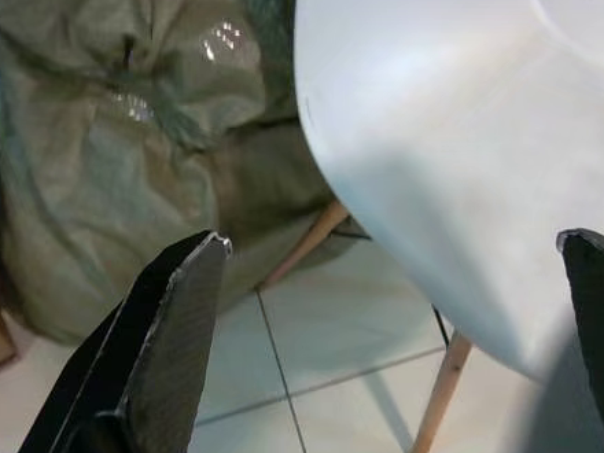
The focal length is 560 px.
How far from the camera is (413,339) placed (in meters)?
0.968

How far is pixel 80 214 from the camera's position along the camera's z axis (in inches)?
26.82

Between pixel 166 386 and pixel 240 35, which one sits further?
pixel 240 35

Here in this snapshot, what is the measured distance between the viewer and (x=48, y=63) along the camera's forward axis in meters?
0.560

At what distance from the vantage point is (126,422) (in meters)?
0.072

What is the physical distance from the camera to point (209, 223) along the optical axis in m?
0.674

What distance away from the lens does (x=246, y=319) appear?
0.972 meters

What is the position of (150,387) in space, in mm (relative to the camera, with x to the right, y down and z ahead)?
(-20, 21, 79)

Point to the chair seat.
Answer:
[490, 166]

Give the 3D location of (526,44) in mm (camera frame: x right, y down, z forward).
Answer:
(319, -259, 765)

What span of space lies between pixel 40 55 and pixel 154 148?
160mm

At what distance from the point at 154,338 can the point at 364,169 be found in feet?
1.696

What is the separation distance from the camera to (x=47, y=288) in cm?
78.3

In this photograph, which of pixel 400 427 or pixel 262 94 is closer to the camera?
pixel 262 94

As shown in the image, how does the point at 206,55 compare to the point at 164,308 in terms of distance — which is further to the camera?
the point at 206,55

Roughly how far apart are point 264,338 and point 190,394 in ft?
2.876

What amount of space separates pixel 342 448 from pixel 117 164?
521mm

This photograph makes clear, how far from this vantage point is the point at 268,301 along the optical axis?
98.9 centimetres
